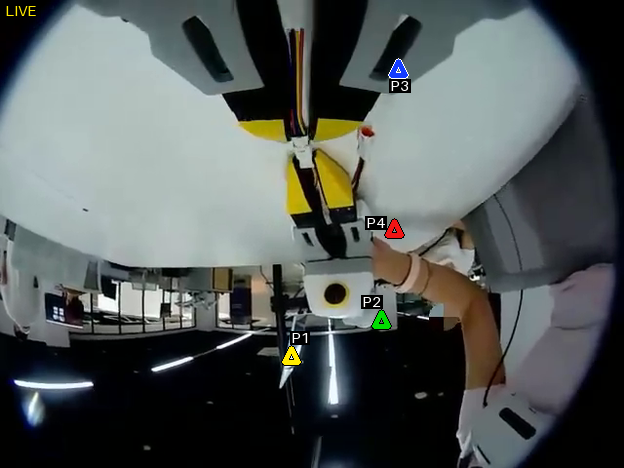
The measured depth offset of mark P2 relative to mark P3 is 532.3 centimetres.
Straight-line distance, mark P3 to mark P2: 635.2 centimetres.
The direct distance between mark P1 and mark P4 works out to 51.8 centimetres.
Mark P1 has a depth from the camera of 58.4 centimetres.
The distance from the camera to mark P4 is 34.5 centimetres.
